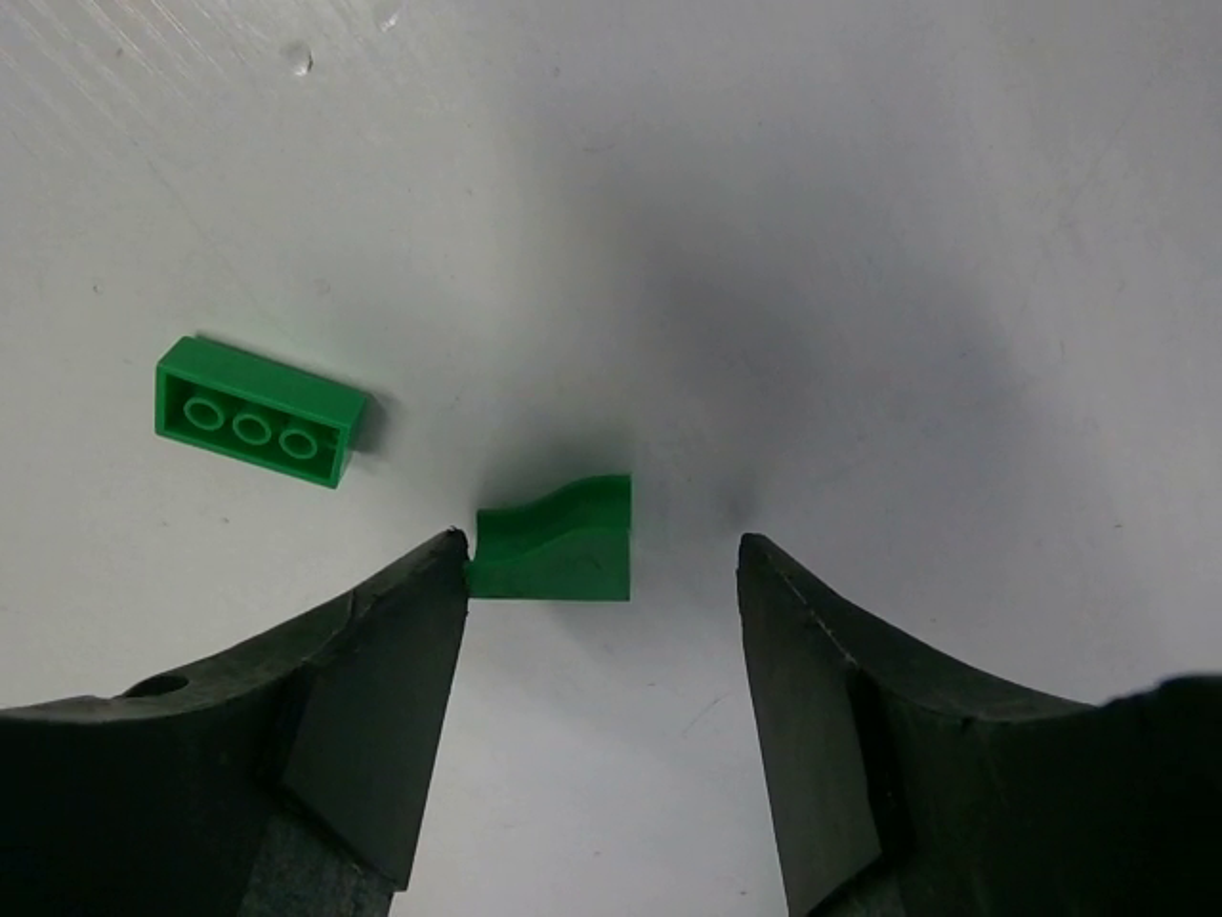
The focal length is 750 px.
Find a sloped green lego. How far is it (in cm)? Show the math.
Pixel: (231, 402)
Edges: (157, 379), (352, 440)
Apparent size = √((352 - 157)² + (440 - 379)²) = 204 px
Physical size ≈ 3.2 cm
Depth = focal length × physical size / apparent size = 750 × 3.2 / 204 = 11.8 cm
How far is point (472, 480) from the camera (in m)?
0.15
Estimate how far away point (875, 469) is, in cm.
14.2
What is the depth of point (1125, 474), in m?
0.14
